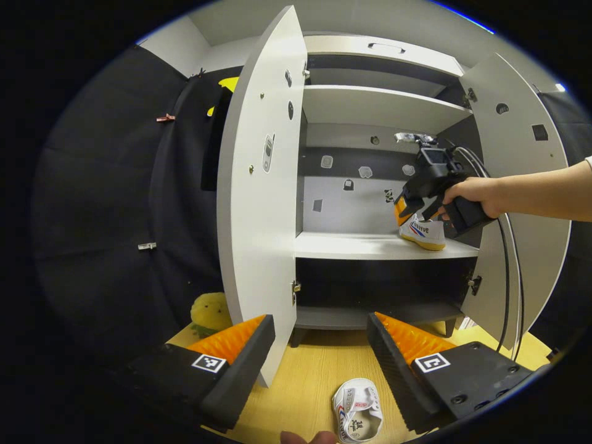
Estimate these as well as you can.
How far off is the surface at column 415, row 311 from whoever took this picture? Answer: around 39.7 cm
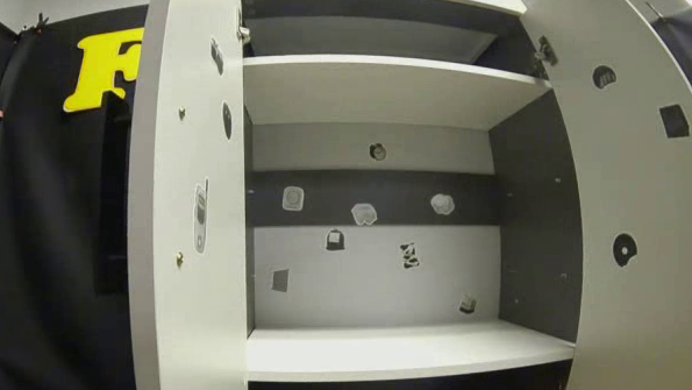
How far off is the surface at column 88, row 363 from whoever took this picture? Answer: around 64.1 cm
